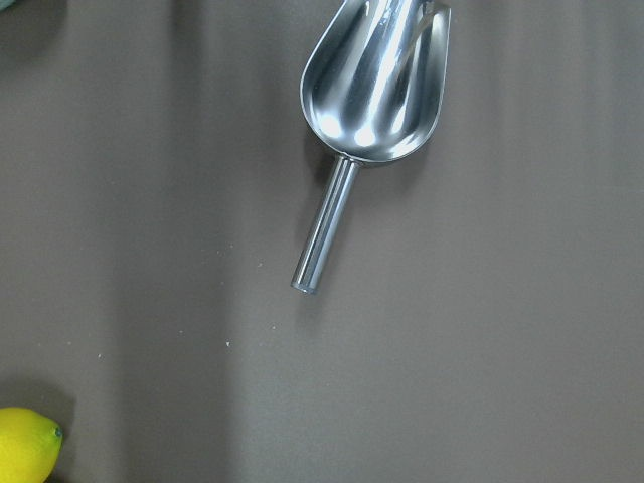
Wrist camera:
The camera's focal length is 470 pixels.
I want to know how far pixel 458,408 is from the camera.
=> 37.5cm
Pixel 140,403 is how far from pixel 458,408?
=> 25.2cm
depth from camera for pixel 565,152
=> 37.2cm
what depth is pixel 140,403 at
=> 36.2cm
